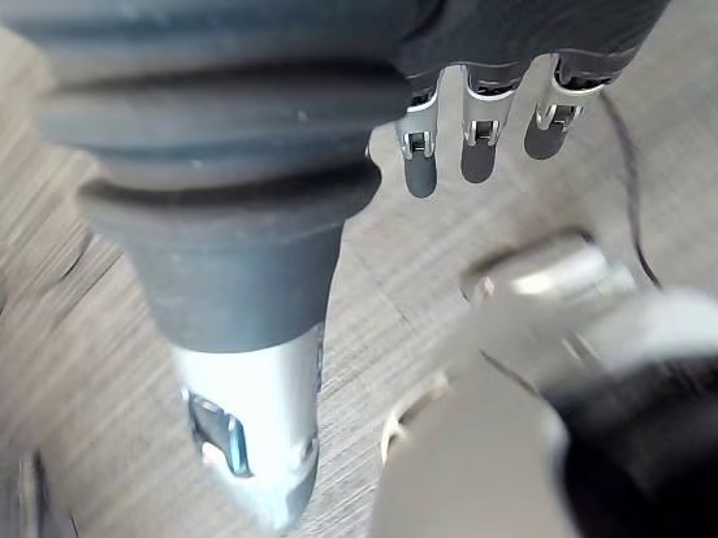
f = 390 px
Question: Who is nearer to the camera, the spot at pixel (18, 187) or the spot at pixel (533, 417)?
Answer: spot at pixel (533, 417)

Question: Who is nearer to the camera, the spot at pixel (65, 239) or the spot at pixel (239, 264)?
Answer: spot at pixel (239, 264)

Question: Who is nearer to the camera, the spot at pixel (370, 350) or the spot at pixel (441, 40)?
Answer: spot at pixel (441, 40)

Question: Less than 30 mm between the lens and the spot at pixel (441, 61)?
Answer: nope

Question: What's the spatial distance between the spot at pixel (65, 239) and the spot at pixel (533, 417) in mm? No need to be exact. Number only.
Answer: 864

